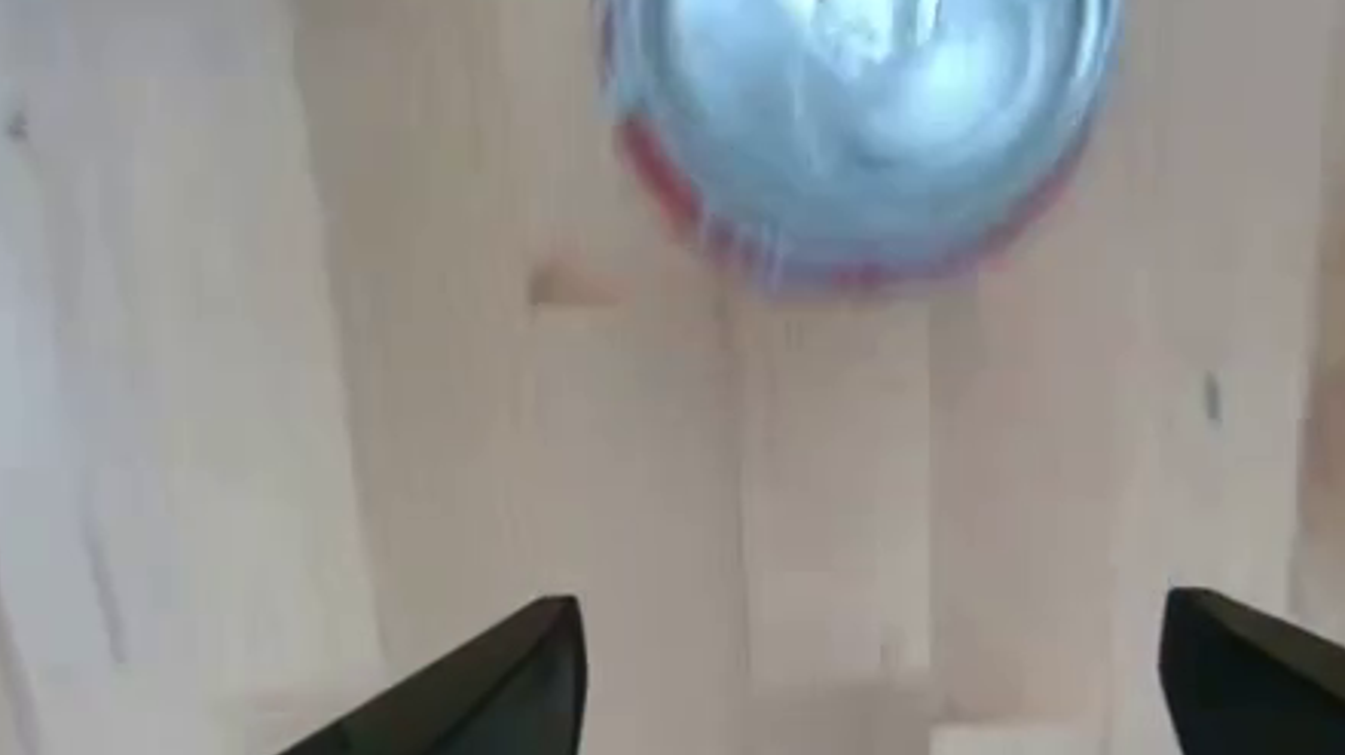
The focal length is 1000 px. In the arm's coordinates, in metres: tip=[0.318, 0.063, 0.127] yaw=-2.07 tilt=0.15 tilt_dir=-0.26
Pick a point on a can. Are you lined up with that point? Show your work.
Can: pixel (860, 68)
Where the gripper would land: (851, 443)
Offset right in the picture: about 0.000 m
Offset up in the picture: about 0.083 m
Picture right, in the arm's axes = (cos(yaw), sin(yaw)) = (cos(-2.07), sin(-2.07)) = (-0.479, -0.878)
Picture up, in the arm's axes = (-sin(yaw), cos(yaw)) = (0.878, -0.479)
Move = offset right * picture right + offset up * picture up = 0.000 * (-0.479, -0.878) + 0.083 * (0.878, -0.479) = (0.073, -0.040) m
Goal = tip + move = (0.318, 0.063) + (0.073, -0.040) = (0.391, 0.023) m
Length of the move = sqrt(0.073^2 + (-0.040)^2) = 0.083 m
Lined up (within 0.02 m)? 0.083 >= 0.02, so no
